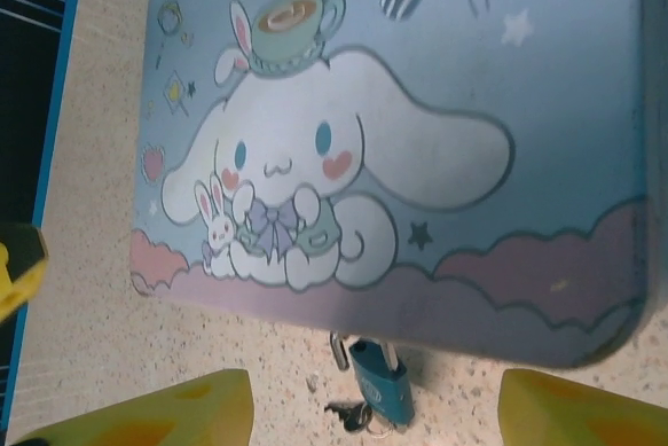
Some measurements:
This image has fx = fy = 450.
With 3.2 centimetres more along my pointing direction, would I still be short of the key at (348, 413)? yes
what's the forward distance to the pale blue cartoon tin at (458, 116) from the fingertips along the tool axis About 2.0 centimetres, forward only.
Looking down the gripper's axis, how far ahead of the tips is the small teal padlock at (384, 382)? Something like 4.4 centimetres.
Do I correct left or right to get aligned with the pale blue cartoon tin at (458, 116)? It's right for the pale blue cartoon tin at (458, 116).
How far must the end effector travel sideways and vertically to aim directly at the key at (348, 413)? Translate 1.0 centimetres to the left and 8.0 centimetres down.
Where does the small teal padlock at (384, 382) sit laterally compared with the fingertips? Approximately 0.4 centimetres to the right.
Homework: given the wrist camera view, must the robot's hand move up or down to point directly at the pale blue cartoon tin at (458, 116)? Nudge it up.
